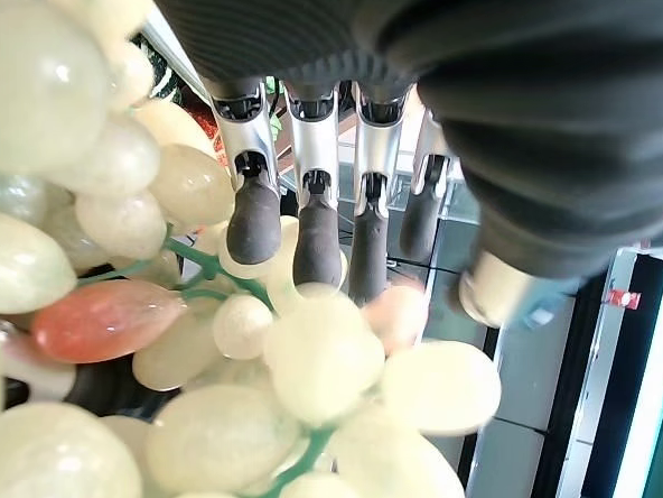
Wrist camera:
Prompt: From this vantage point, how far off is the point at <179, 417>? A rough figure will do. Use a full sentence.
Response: Relative to the camera, the point at <179, 417> sits at a depth of 8 centimetres.

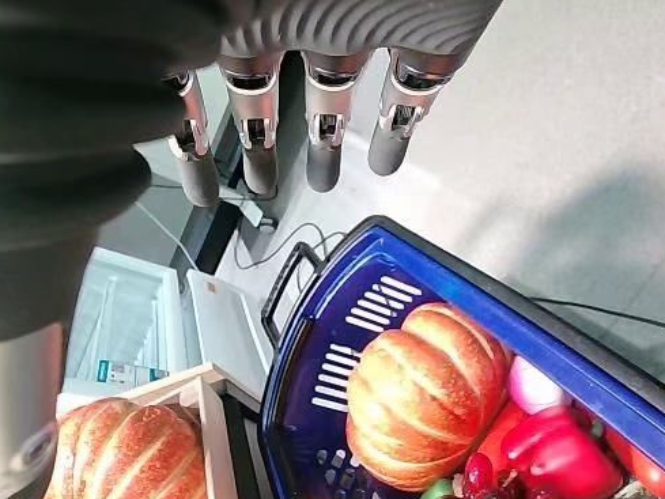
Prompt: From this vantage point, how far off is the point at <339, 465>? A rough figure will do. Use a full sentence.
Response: Relative to the camera, the point at <339, 465> sits at a depth of 54 centimetres.

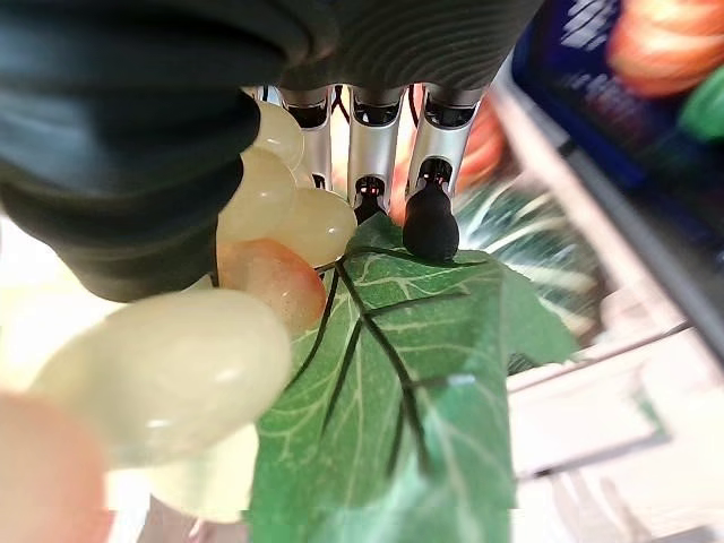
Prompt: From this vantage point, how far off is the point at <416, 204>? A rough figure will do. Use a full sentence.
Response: Relative to the camera, the point at <416, 204> sits at a depth of 13 centimetres.

